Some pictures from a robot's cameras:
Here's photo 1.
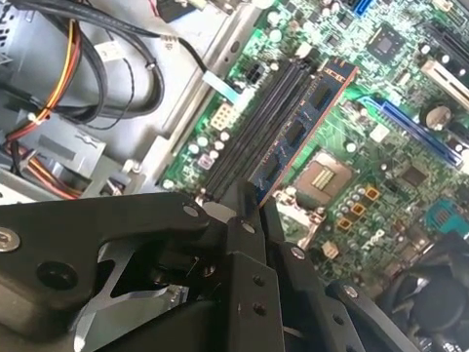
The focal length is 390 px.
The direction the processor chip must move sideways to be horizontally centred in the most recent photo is left.
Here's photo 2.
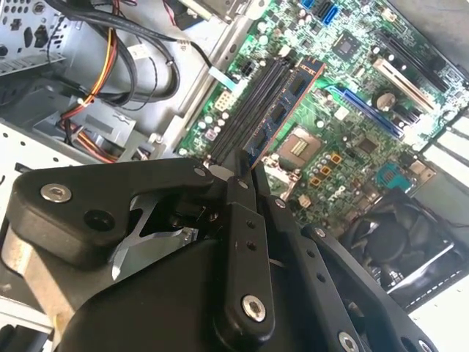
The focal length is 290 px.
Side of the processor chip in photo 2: right.
